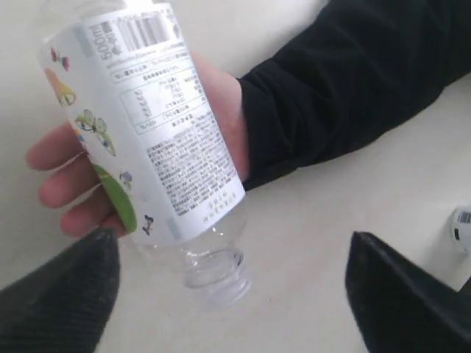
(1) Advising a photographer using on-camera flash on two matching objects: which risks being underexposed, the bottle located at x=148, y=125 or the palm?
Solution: the palm
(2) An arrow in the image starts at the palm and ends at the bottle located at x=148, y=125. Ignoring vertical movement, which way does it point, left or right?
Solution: left
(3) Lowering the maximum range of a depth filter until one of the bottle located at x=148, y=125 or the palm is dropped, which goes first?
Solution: the palm
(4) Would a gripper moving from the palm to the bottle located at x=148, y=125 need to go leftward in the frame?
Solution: yes
